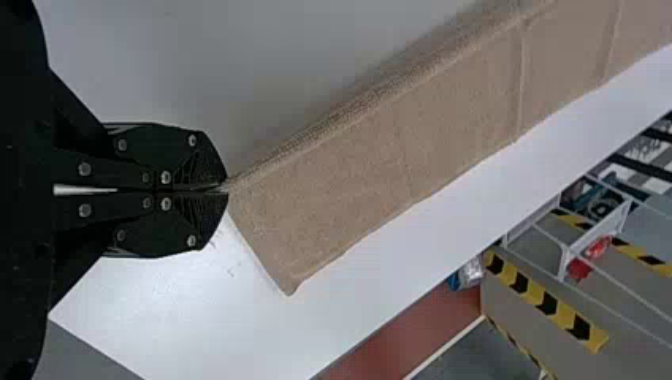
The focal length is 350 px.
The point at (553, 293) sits 204 centimeters from the camera.
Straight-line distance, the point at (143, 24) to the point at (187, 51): 3 centimeters.
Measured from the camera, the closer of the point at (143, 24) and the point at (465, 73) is the point at (143, 24).
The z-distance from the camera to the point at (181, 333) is 36 centimeters.
